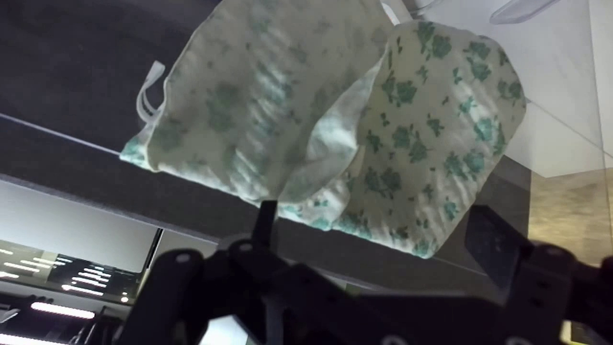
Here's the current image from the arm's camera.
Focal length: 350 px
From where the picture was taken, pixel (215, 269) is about 11.2 centimetres away.
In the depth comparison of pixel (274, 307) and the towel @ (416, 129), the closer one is pixel (274, 307).
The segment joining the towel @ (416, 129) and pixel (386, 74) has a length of 4.1 centimetres.
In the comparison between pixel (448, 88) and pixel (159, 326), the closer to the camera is pixel (159, 326).
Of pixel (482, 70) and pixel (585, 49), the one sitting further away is pixel (585, 49).
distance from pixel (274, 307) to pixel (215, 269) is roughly 2.7 centimetres
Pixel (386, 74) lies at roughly 22.6 centimetres from the camera.
